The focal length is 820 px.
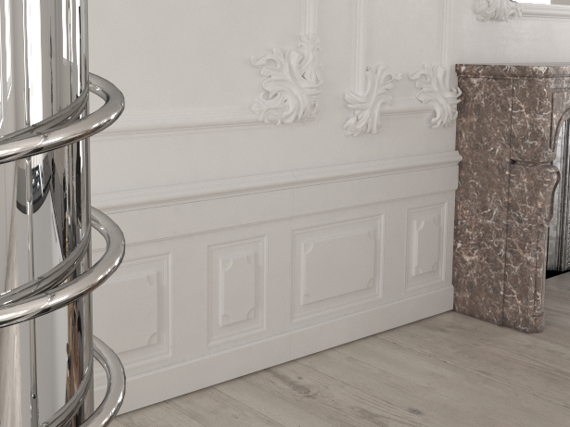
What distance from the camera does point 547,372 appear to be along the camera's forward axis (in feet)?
11.4

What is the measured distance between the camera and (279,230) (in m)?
3.36

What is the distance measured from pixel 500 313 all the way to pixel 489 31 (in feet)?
4.57

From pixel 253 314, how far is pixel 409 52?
4.59 feet

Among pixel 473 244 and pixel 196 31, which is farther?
pixel 473 244

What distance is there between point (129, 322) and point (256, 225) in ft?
2.14

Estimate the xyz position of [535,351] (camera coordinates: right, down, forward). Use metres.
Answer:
(1.09, 0.60, 3.71)

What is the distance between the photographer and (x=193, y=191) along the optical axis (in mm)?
3001

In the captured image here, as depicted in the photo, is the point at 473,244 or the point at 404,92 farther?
the point at 473,244

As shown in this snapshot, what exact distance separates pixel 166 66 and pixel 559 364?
6.79ft

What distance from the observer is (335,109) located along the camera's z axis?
3.48 m

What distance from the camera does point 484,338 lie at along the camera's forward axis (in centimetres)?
386

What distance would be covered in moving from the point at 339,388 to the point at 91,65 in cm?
157

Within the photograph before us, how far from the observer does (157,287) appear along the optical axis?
2995 millimetres

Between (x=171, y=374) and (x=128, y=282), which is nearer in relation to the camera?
(x=128, y=282)

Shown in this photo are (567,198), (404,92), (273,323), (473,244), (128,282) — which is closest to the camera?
(128,282)

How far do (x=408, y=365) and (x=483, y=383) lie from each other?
32 cm

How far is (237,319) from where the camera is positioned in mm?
3277

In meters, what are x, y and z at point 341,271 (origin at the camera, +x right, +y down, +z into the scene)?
(0.25, 0.25, 3.64)

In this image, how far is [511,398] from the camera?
322cm

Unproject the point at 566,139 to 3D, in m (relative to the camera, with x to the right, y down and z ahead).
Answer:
(1.65, -0.44, 4.87)

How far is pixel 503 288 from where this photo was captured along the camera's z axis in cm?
400

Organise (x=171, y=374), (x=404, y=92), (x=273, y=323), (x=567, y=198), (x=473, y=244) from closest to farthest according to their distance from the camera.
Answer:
(x=171, y=374) < (x=273, y=323) < (x=404, y=92) < (x=473, y=244) < (x=567, y=198)
